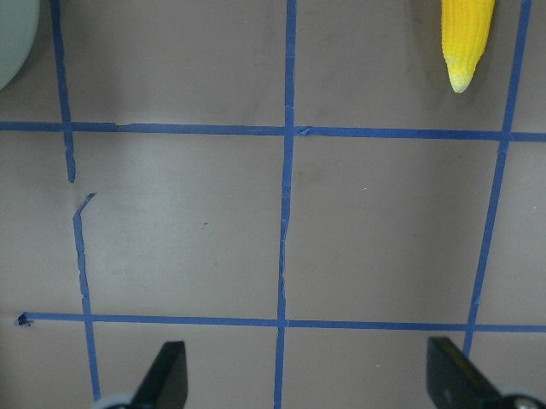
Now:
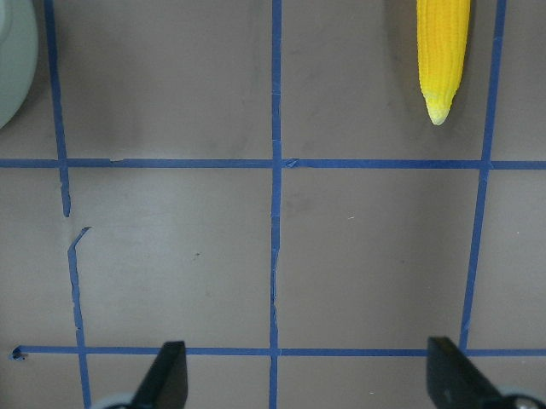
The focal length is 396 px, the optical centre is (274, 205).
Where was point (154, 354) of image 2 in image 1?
[161, 323]
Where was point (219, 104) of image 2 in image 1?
[230, 67]
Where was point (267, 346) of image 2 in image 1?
[274, 317]
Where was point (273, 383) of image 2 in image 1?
[279, 353]
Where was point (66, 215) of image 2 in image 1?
[71, 180]
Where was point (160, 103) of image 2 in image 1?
[168, 65]
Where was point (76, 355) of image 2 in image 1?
[82, 323]
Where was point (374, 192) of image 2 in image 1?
[388, 162]
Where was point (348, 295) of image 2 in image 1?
[358, 267]
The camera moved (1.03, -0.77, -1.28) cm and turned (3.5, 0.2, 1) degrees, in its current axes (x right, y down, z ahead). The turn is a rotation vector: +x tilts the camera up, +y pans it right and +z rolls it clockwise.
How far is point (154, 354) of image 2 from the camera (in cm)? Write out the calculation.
Match in image 1: (161, 323)
Lens distortion: small
Corrected for the turn = (161, 323) rotated by (-3.5, -0.2, -1) degrees = (159, 352)
Disparity in x = 159 - 154 = 5 px, too small to triangulate
Depth by eye ≈ 50.4 cm
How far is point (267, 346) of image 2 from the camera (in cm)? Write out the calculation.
Match in image 1: (274, 317)
Lens distortion: small
Corrected for the turn = (274, 317) rotated by (-3.5, -0.2, -1) degrees = (275, 344)
Disparity in x = 275 - 267 = 8 px, too small to triangulate
Depth by eye ≈ 50.1 cm
